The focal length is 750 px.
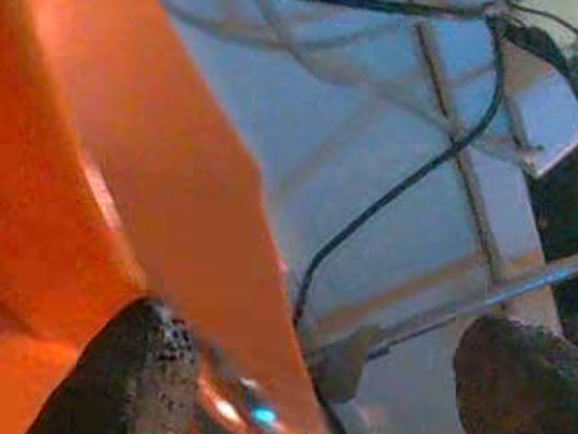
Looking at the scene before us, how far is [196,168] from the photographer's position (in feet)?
0.987

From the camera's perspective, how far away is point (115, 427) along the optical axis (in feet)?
0.230

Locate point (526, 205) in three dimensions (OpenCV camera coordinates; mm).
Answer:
(184, -7, 588)

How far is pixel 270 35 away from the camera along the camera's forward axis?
50.8 cm

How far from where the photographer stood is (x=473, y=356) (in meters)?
0.100

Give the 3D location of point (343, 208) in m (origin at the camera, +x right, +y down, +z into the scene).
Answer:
(0.042, -0.004, 0.587)

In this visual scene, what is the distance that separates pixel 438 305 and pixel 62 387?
58.4cm

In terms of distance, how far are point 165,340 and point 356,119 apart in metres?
0.467

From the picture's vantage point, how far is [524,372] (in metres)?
0.086

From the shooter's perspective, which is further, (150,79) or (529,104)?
(529,104)

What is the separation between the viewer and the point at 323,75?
52.8 centimetres

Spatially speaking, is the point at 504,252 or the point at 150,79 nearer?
the point at 150,79

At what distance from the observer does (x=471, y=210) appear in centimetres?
60.2

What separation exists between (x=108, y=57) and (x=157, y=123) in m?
0.032

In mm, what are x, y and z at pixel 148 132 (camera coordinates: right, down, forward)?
(-55, -32, 291)

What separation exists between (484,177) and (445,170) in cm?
2.9

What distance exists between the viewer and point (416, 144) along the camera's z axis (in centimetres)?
56.7

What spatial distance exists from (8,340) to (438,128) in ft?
1.414

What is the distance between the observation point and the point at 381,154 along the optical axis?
566 mm

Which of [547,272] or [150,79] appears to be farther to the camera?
[547,272]

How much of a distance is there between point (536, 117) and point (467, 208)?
0.106 meters
